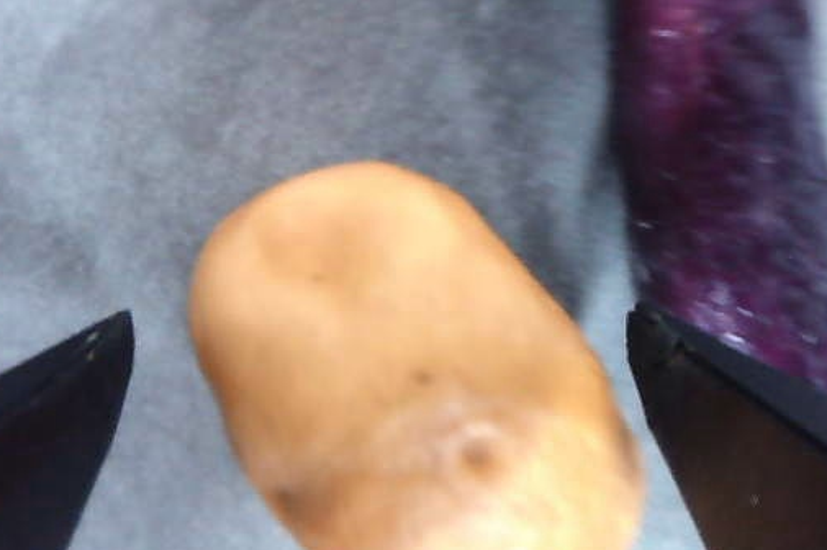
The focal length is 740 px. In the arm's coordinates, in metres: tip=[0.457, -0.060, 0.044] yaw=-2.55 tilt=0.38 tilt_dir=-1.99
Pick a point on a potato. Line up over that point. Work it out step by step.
Potato: at (423, 418)
Going straight down, the gripper lands at: (382, 331)
Offset right in the picture ≈ -0.003 m
Offset up in the picture ≈ -0.003 m
Picture right, in the arm's axes = (cos(yaw), sin(yaw)) = (cos(-2.55), sin(-2.55)) = (-0.830, -0.558)
Picture up, in the arm's axes = (-sin(yaw), cos(yaw)) = (0.558, -0.830)
Move = offset right * picture right + offset up * picture up = -0.003 * (-0.830, -0.558) + (-0.003) * (0.558, -0.830) = (0.001, 0.004) m
New position = tip + move = (0.457, -0.060) + (0.001, 0.004) = (0.458, -0.056) m
Length of the move = sqrt(0.001^2 + 0.004^2) = 0.004 m
Lined up to begin with (within 0.02 m)? 0.004 < 0.02, so yes
